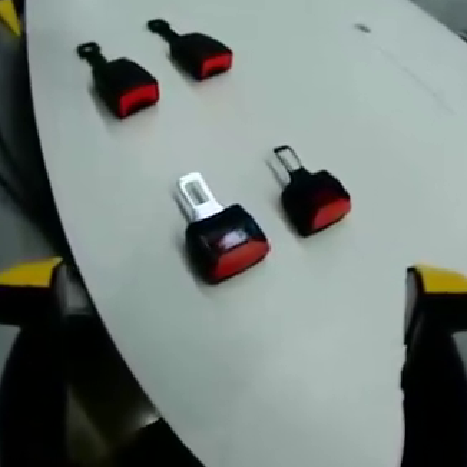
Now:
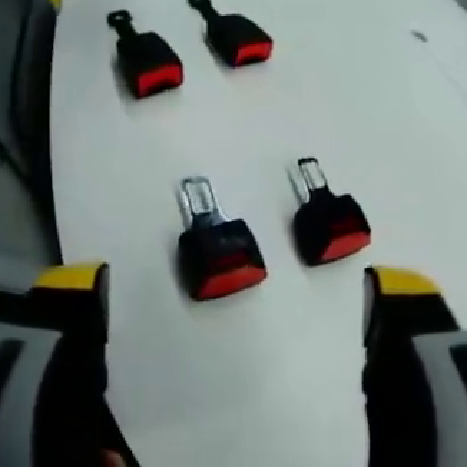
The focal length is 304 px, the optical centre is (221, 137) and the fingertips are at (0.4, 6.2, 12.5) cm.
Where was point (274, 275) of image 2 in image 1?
[275, 249]
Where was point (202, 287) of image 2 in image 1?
[214, 270]
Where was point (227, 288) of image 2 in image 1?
[236, 268]
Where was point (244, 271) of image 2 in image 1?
[249, 250]
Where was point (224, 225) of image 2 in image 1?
[223, 212]
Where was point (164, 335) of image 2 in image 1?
[188, 320]
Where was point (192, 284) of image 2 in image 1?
[204, 269]
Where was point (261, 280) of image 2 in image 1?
[265, 255]
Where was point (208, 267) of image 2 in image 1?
[216, 252]
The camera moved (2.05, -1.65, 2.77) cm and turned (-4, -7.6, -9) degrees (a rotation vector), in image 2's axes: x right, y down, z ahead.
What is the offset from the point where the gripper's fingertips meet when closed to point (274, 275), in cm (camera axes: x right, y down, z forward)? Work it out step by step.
In image 1: (275, 249)
Lens distortion: too large to triangulate
Depth: about 19.6 cm
Right of the camera: about 3.7 cm
Down from the camera: about 9.8 cm
From the fingertips = (right, down, depth) - fingertips = (3.7, 9.8, 19.6) - (0.4, 6.2, 12.5) = (3.3, 3.6, 7.1) cm
If I closed now, would that point be between the fingertips? no
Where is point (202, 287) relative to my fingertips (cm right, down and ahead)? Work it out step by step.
In image 1: (214, 270)
Lens distortion: too large to triangulate
Depth: about 16.7 cm
Right of the camera: about -1.1 cm
Down from the camera: about 9.1 cm
From the fingertips = (right, down, depth) - fingertips = (-1.1, 9.1, 16.7) - (0.4, 6.2, 12.5) = (-1.5, 2.9, 4.2) cm
If I closed now, would that point be between the fingertips? no
